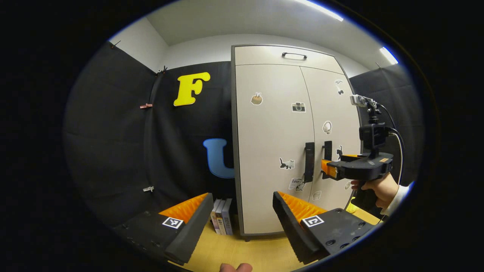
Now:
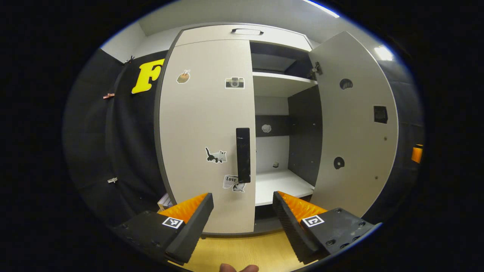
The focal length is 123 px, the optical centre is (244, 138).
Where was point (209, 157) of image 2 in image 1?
[282, 165]
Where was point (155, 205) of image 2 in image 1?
hidden
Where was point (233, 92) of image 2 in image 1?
[298, 115]
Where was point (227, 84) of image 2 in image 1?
[293, 108]
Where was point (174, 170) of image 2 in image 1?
[249, 178]
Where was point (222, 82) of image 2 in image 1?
[289, 106]
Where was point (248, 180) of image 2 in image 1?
[309, 180]
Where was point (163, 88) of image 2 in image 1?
[238, 107]
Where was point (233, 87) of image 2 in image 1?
[297, 111]
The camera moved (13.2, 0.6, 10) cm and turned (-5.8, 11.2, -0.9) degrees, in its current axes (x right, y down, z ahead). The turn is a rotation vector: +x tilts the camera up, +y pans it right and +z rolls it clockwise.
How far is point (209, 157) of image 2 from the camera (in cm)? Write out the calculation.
In image 1: (282, 165)
Lens distortion: too large to triangulate
Depth by eye ≈ 29.7 cm
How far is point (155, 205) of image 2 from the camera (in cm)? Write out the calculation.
In image 1: hidden, so can't triangulate
Depth by eye ≈ 63.9 cm
